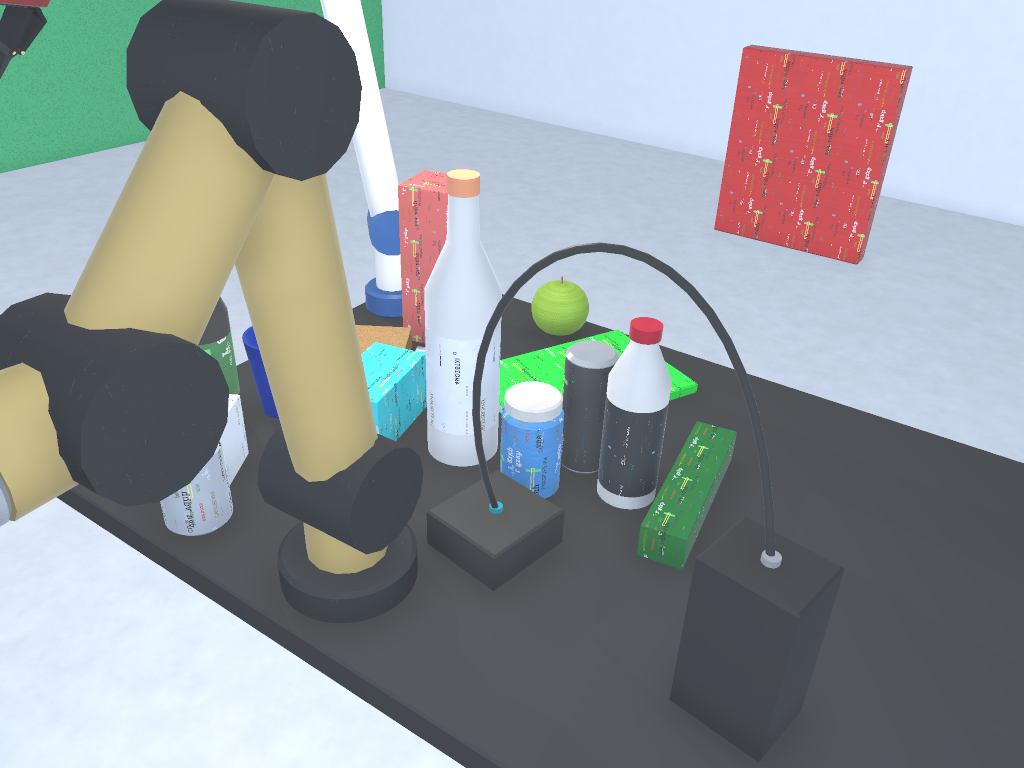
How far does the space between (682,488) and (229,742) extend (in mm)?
881

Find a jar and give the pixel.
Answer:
(532,436)

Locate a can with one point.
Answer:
(585, 403)

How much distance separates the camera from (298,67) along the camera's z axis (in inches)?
18.58

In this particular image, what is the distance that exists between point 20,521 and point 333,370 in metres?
1.43

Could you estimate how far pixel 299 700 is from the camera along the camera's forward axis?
1.37m

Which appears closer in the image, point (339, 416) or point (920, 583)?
point (339, 416)

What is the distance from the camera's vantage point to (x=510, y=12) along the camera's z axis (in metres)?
4.41

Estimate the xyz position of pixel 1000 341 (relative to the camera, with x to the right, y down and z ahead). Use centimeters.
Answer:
(143.7, -12.5, 253.2)

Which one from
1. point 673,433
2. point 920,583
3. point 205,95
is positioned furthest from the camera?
point 673,433

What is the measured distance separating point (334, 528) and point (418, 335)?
0.50 meters

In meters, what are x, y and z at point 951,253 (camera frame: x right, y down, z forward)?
(1.594, -0.473, 3.122)

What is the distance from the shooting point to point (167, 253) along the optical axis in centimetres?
45.4

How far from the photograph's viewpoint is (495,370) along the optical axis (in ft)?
2.85

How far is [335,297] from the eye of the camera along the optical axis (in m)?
0.58

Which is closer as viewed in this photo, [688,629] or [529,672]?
[688,629]

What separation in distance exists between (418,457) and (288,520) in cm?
19.5

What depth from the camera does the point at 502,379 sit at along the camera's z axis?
1.04 m

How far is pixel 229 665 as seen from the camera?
1.43 m
